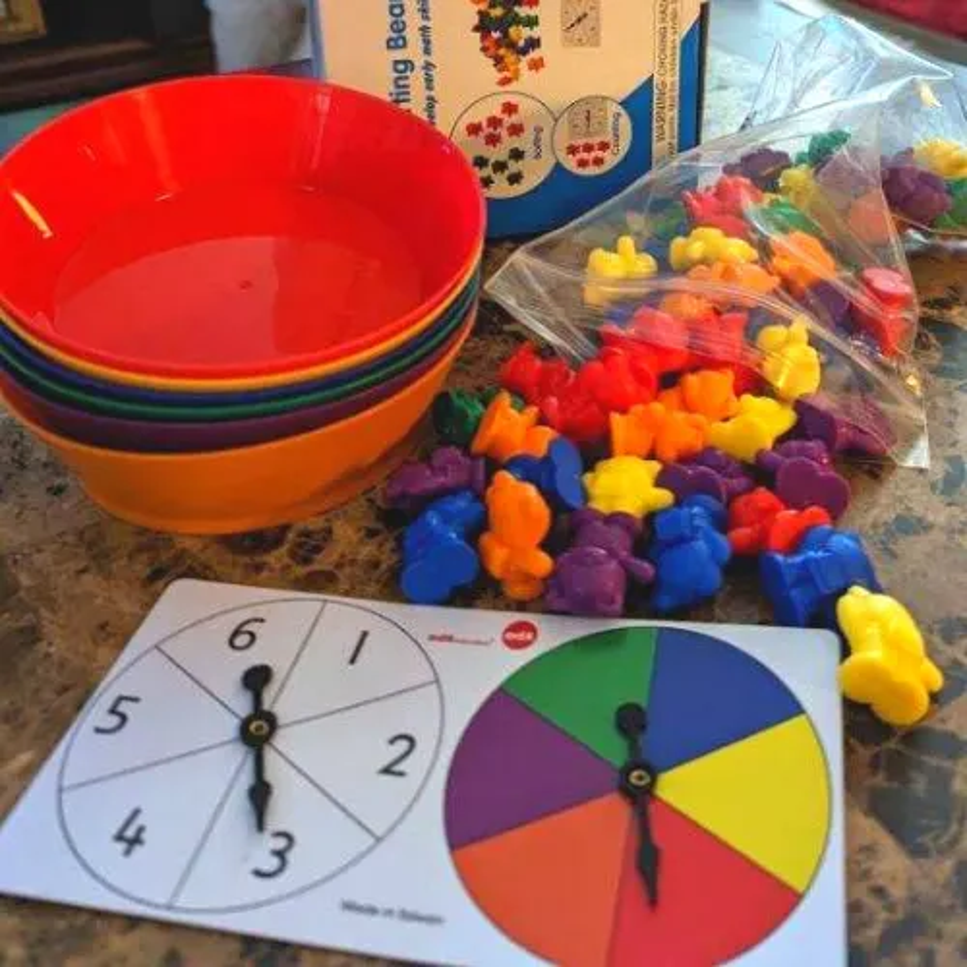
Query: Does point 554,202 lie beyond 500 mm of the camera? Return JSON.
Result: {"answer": true}
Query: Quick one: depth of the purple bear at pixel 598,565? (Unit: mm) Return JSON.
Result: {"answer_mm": 503}
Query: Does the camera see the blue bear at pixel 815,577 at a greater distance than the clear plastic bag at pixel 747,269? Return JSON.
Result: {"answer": false}
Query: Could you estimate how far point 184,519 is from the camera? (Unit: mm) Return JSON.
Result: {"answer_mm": 541}
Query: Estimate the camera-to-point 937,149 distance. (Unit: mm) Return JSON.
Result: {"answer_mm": 651}
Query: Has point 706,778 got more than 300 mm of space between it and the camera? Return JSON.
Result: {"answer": true}
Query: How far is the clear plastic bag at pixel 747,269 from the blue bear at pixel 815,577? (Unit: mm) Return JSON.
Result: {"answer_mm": 124}
